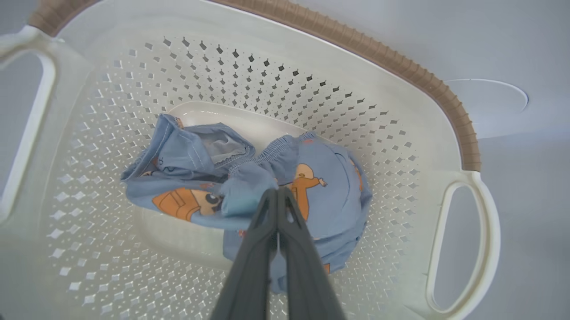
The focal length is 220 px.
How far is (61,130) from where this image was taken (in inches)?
4.90

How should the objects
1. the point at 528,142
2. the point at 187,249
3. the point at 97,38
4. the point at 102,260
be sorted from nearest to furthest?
the point at 97,38
the point at 102,260
the point at 187,249
the point at 528,142

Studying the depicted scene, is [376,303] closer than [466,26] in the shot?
No

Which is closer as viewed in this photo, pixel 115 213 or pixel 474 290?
pixel 474 290

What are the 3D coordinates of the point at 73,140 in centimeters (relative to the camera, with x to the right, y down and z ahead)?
(-13.7, -0.9, 13.4)

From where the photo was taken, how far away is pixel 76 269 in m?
0.14

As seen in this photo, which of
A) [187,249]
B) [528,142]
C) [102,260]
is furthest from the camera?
[528,142]

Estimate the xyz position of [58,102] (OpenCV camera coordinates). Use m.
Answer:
(-0.130, -0.030, 0.118)

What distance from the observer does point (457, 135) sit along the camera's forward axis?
154mm

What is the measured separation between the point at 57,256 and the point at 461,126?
28.2cm

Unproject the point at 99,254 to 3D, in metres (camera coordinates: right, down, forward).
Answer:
(-0.144, 0.078, 0.162)

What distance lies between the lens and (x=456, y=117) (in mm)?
148

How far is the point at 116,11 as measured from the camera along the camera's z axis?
11.1 cm

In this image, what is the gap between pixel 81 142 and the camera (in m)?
0.14

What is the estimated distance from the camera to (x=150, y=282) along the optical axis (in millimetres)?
185

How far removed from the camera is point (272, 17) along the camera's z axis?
12.6 cm

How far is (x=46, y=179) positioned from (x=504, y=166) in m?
0.52

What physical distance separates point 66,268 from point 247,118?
0.626ft

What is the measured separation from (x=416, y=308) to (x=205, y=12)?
25.2cm

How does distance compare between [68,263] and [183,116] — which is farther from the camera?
[183,116]

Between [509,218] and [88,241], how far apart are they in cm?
52.0

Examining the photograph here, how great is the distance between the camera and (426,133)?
0.17 metres

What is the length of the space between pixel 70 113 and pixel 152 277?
0.15m
